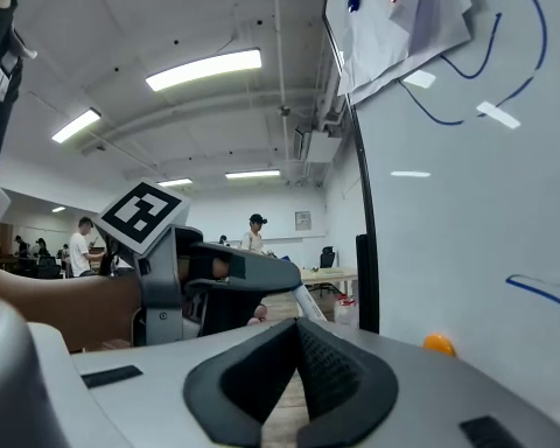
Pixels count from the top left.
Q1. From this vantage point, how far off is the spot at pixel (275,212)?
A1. 467 cm

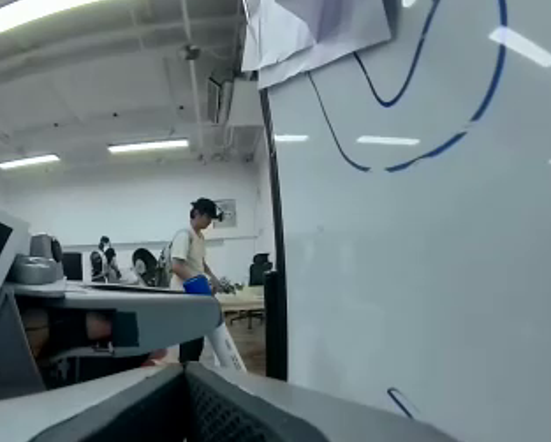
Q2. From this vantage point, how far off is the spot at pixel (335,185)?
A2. 15 cm

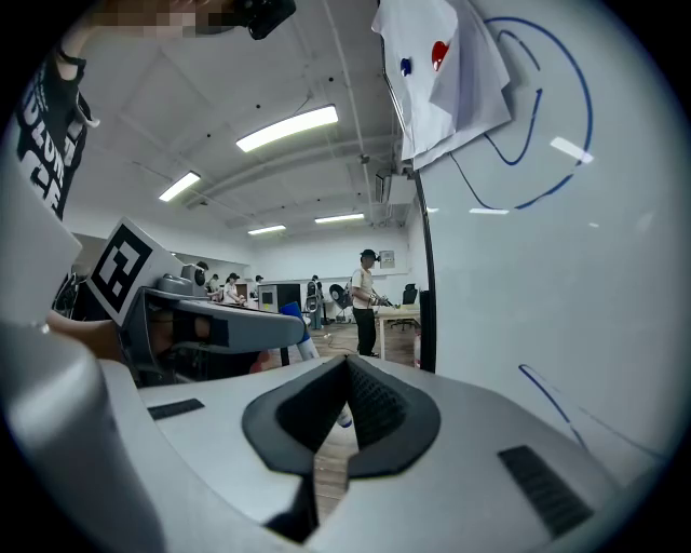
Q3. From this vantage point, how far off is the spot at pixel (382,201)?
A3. 327 cm

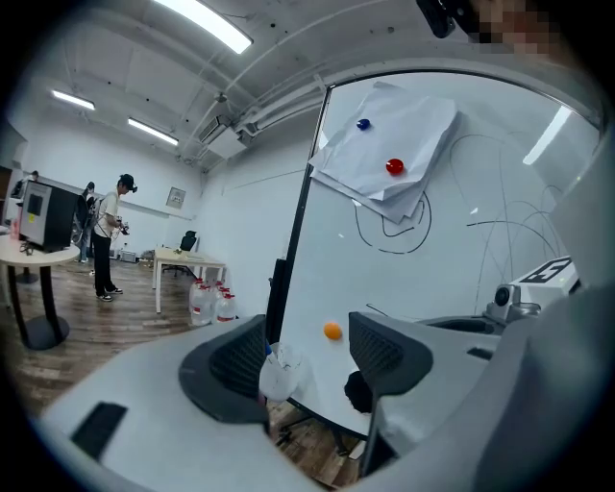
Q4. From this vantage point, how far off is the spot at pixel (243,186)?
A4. 232 cm

